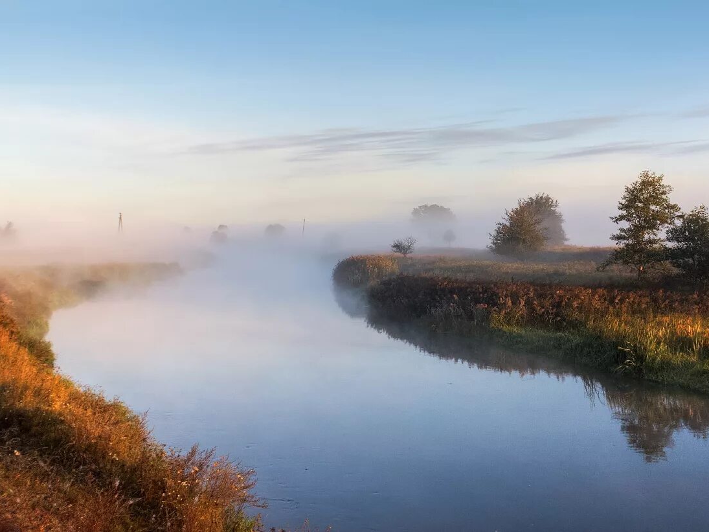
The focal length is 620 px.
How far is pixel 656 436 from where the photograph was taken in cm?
1137

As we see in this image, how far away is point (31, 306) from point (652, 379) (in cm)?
2556

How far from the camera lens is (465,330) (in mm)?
22393

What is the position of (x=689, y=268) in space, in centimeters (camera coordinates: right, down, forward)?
(1404, 11, 2570)

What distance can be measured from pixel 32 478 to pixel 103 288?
39432mm

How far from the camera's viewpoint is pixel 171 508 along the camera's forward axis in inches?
270

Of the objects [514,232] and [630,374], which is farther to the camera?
[514,232]

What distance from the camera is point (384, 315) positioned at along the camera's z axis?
95.4ft

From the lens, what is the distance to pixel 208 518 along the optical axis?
6616mm

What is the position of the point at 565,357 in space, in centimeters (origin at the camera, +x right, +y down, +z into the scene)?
(617, 267, 1794)

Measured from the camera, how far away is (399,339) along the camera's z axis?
76.2ft

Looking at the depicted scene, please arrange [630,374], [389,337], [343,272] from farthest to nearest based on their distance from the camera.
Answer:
[343,272]
[389,337]
[630,374]

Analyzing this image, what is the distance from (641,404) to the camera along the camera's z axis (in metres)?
13.4

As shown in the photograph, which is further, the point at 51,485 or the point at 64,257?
the point at 64,257

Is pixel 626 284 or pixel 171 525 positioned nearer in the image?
pixel 171 525

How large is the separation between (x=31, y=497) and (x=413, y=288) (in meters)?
23.9

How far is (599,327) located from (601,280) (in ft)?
42.3

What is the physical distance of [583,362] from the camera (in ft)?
56.8

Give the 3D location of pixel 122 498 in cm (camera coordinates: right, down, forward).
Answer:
(-257, 258, 684)

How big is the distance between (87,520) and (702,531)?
7171mm

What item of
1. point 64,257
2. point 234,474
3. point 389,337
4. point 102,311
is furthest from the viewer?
point 64,257

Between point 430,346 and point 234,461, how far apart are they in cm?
1190

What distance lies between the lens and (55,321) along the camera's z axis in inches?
1079
